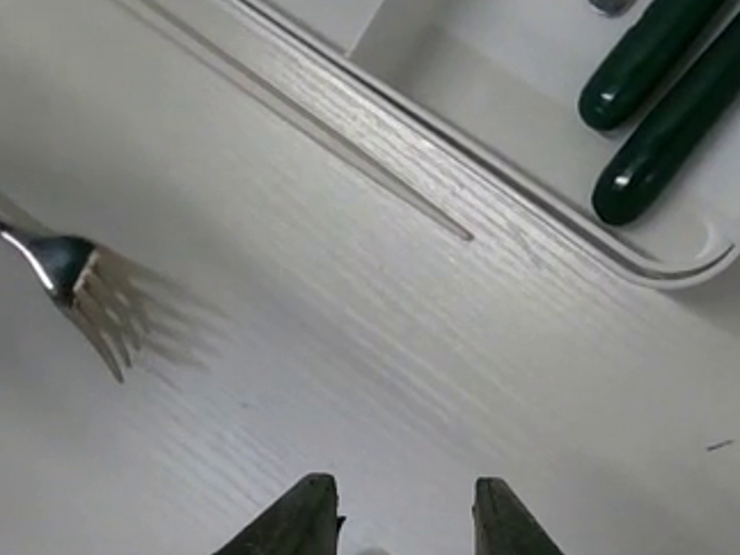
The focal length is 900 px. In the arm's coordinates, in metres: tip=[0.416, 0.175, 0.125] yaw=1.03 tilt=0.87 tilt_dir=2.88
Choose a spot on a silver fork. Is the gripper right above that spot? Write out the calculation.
Silver fork: at (99, 285)
Spot straight below the gripper: (539, 433)
Gap right in the image ~ -0.146 m
Gap up in the image ~ 0.043 m
Image right, in the arm's axes = (cos(yaw), sin(yaw)) = (cos(1.03), sin(1.03)) = (0.515, 0.857)
Image up, in the arm's axes = (-sin(yaw), cos(yaw)) = (-0.857, 0.515)
Move = gap right * image right + gap up * image up = -0.146 * (0.515, 0.857) + 0.043 * (-0.857, 0.515) = (-0.112, -0.103) m
New position = tip + move = (0.416, 0.175) + (-0.112, -0.103) = (0.304, 0.072) m
Distance to move = sqrt((-0.112)**2 + (-0.103)**2) = 0.152 m
Lined up (within 0.02 m)? 0.152 >= 0.02, so no
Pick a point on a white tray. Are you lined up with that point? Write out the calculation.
White tray: at (429, 21)
Spot straight below the gripper: (539, 433)
Gap right in the image ~ -0.027 m
Gap up in the image ~ 0.111 m
Image right, in the arm's axes = (cos(yaw), sin(yaw)) = (cos(1.03), sin(1.03)) = (0.515, 0.857)
Image up, in the arm's axes = (-sin(yaw), cos(yaw)) = (-0.857, 0.515)
Move = gap right * image right + gap up * image up = -0.027 * (0.515, 0.857) + 0.111 * (-0.857, 0.515) = (-0.109, 0.034) m
New position = tip + move = (0.416, 0.175) + (-0.109, 0.034) = (0.307, 0.209) m
Distance to move = sqrt((-0.109)**2 + 0.034**2) = 0.114 m
Lined up (within 0.02 m)? 0.114 >= 0.02, so no
